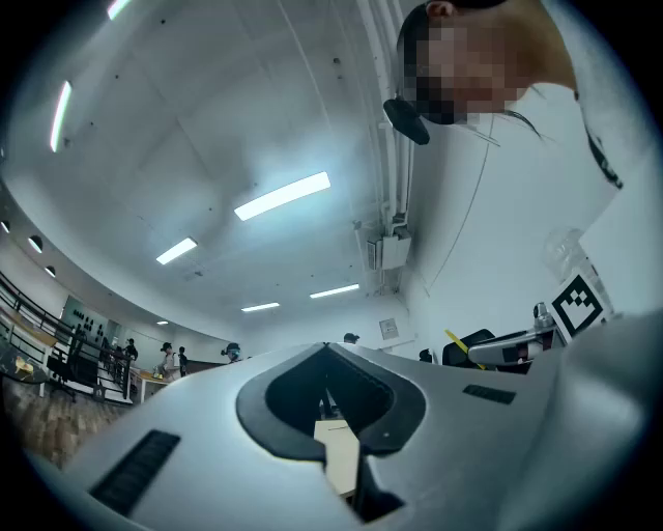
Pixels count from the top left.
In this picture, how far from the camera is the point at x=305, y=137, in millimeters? 1802 mm
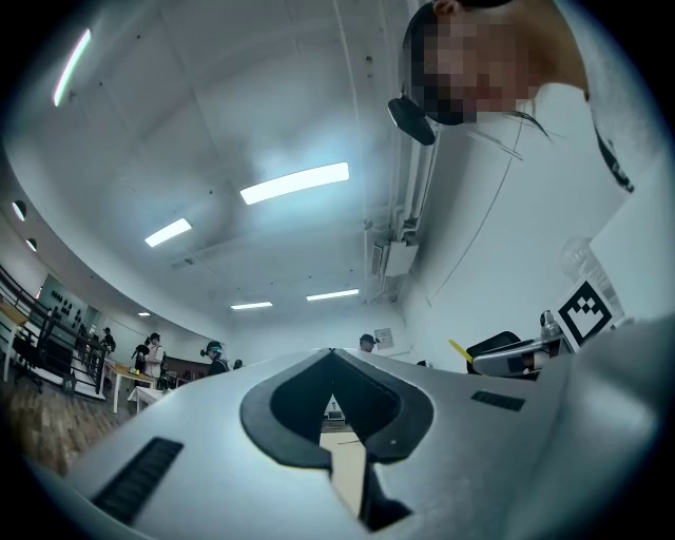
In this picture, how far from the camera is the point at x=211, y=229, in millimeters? 2681 mm
